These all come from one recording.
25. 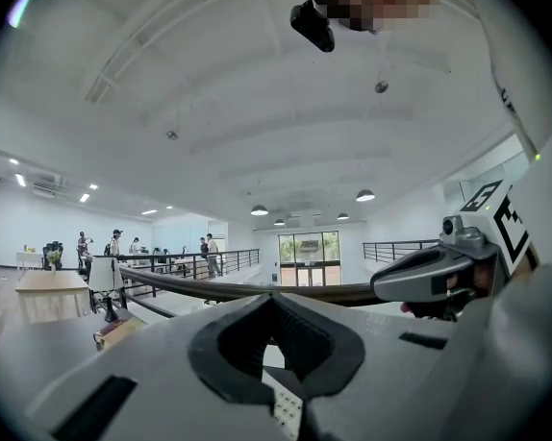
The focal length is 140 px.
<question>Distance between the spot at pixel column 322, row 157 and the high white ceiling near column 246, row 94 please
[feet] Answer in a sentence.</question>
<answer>distance from the spot at pixel column 322, row 157 to the high white ceiling near column 246, row 94 is roughly 8.5ft</answer>
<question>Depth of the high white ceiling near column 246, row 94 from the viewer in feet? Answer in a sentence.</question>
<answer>From where the picture was taken, the high white ceiling near column 246, row 94 is about 6.9ft away.</answer>
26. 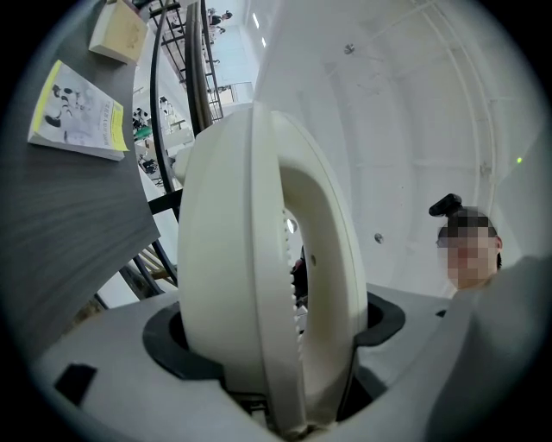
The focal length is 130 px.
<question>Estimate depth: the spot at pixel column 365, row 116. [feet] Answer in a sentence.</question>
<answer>The distance from the camera to the spot at pixel column 365, row 116 is 6.6ft.</answer>
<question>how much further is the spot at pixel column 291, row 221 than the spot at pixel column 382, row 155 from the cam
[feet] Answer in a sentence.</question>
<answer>Compared with the spot at pixel column 382, row 155, the spot at pixel column 291, row 221 is farther from the lens by 8.6ft.</answer>
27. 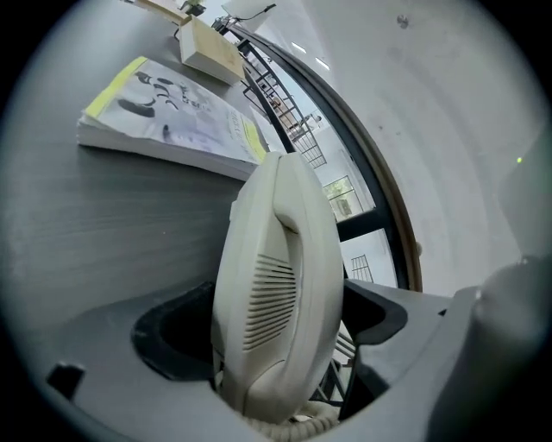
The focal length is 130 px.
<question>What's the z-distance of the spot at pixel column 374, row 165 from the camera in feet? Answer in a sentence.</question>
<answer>Along the camera's viewing axis, the spot at pixel column 374, row 165 is 1.0ft out.</answer>
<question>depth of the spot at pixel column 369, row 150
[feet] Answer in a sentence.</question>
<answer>In camera coordinates, the spot at pixel column 369, row 150 has a depth of 1.0ft.</answer>
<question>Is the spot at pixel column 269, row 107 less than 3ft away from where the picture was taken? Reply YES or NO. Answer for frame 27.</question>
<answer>YES</answer>
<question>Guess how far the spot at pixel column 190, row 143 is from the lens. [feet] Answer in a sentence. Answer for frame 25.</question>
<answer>By my estimate, the spot at pixel column 190, row 143 is 9.9ft from the camera.</answer>
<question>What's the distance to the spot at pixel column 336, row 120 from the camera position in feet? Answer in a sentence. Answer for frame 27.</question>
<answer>The depth of the spot at pixel column 336, row 120 is 1.1ft.</answer>
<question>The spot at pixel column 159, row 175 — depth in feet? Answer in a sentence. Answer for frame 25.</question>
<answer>The spot at pixel column 159, row 175 has a depth from the camera of 8.5ft.</answer>
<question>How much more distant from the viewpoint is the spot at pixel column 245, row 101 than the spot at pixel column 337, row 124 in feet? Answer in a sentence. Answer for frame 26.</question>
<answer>Along the depth axis, the spot at pixel column 245, row 101 lies beyond the spot at pixel column 337, row 124 by 3.7ft.</answer>
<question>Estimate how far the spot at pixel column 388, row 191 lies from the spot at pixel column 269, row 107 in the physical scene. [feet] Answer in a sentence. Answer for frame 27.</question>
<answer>Between the spot at pixel column 269, row 107 and the spot at pixel column 388, row 191, the distance is 1.8ft.</answer>
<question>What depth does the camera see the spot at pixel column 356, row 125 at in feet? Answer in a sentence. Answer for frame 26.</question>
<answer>The spot at pixel column 356, row 125 appears at a camera distance of 7.5ft.</answer>
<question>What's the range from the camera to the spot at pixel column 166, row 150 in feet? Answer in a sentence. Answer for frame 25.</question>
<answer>The camera is separated from the spot at pixel column 166, row 150 by 8.8ft.</answer>
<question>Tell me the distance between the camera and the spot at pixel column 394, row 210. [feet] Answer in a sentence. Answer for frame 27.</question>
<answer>The range from the camera to the spot at pixel column 394, row 210 is 0.9ft.</answer>
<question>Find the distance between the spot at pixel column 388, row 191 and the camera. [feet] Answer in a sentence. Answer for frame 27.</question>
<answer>Looking through the camera, the spot at pixel column 388, row 191 is about 0.9ft away.</answer>
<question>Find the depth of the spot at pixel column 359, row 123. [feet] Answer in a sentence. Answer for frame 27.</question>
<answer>Measured from the camera, the spot at pixel column 359, row 123 is 1.0ft away.</answer>
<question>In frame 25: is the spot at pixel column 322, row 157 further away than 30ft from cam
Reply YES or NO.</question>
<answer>NO</answer>
